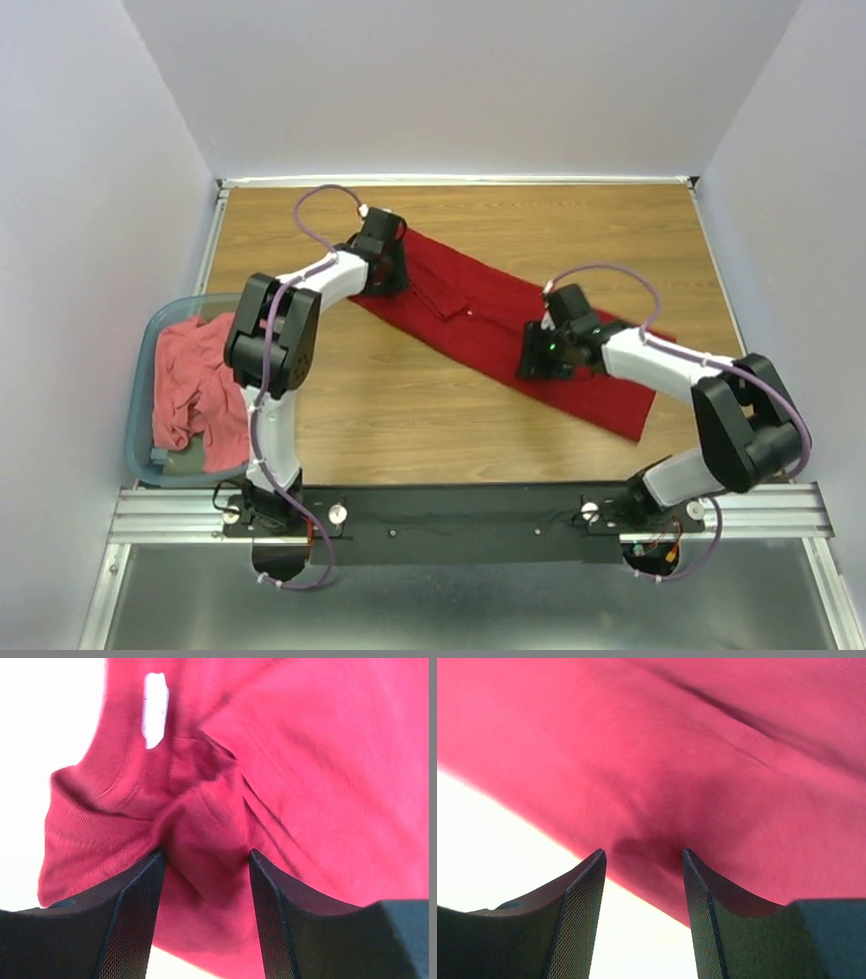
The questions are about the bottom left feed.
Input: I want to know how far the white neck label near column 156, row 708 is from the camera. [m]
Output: 0.127
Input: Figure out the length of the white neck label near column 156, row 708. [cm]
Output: 3.5
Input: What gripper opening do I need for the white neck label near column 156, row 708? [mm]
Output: 11
